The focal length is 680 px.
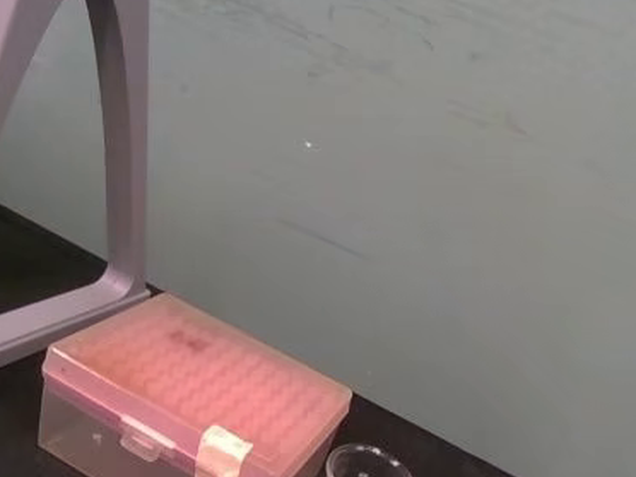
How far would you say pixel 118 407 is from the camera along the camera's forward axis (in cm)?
28.1

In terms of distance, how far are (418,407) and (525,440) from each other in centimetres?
12.0

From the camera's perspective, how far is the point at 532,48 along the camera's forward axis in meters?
0.60

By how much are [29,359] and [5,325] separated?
21mm

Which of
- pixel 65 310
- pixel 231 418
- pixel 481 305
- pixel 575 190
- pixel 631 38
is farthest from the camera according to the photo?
pixel 481 305

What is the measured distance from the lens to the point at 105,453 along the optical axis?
29.1cm

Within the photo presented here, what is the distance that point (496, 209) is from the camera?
2.099 feet

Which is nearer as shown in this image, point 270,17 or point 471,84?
point 471,84

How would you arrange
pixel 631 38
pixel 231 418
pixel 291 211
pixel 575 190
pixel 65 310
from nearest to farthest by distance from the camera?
pixel 231 418 < pixel 65 310 < pixel 631 38 < pixel 575 190 < pixel 291 211

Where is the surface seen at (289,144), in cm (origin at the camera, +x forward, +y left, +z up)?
(71.8, 2.8, 9.7)

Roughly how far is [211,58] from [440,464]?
511 mm

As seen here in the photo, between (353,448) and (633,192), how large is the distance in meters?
0.42

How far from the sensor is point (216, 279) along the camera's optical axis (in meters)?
0.80

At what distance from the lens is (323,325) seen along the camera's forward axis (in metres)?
0.75

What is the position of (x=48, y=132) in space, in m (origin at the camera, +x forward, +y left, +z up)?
(0.842, 0.320, 0.125)

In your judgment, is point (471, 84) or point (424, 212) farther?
point (424, 212)

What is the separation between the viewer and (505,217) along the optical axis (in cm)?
63.7

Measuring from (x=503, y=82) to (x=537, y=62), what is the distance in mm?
34

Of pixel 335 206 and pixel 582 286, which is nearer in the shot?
pixel 582 286

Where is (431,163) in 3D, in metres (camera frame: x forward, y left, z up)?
(0.657, -0.111, 0.072)

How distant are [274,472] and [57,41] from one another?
2.245 feet

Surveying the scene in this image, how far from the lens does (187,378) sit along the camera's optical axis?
11.90 inches

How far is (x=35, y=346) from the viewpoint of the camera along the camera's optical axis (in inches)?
14.36
